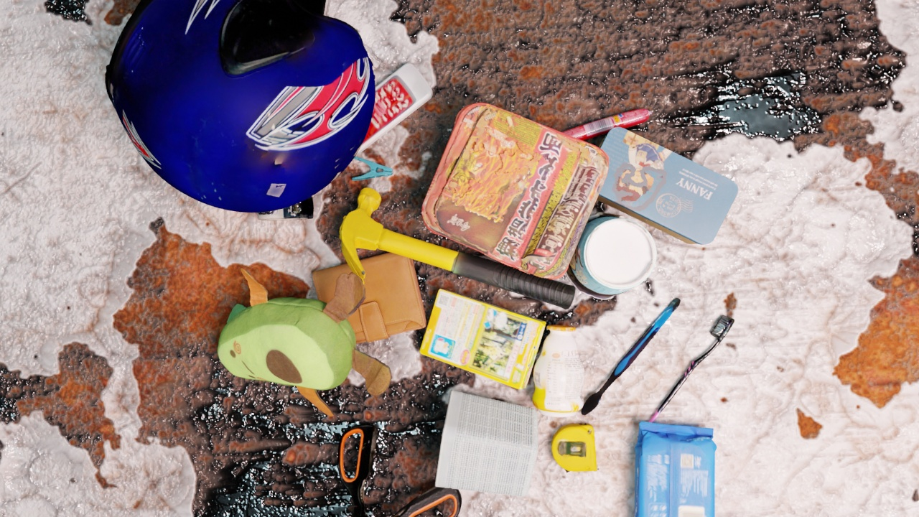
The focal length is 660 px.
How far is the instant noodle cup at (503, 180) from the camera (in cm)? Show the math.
Edges: (439, 161), (587, 220)
True size ~ 18.8 cm
Size in the image = sqrt((587 - 439)**2 + (220 - 161)**2) = 159 px
Depth = focal length * true size / size in the image = 660 * 18.8 / 159 = 78.0 cm
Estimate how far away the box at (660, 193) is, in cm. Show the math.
Edges: (601, 145), (730, 207)
True size ~ 17.5 cm
Size in the image = sqrt((730 - 601)**2 + (207 - 145)**2) = 143 px
Depth = focal length * true size / size in the image = 660 * 17.5 / 143 = 80.8 cm
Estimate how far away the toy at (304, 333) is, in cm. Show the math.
Edges: (224, 366), (387, 366)
True size ~ 19.9 cm
Size in the image = 387 - 224 = 163 px
Depth = focal length * true size / size in the image = 660 * 19.9 / 163 = 80.6 cm
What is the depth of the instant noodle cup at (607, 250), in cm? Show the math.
Edges: (572, 258), (656, 258)
True size ~ 9.9 cm
Size in the image = 656 - 572 = 84 px
Depth = focal length * true size / size in the image = 660 * 9.9 / 84 = 77.8 cm
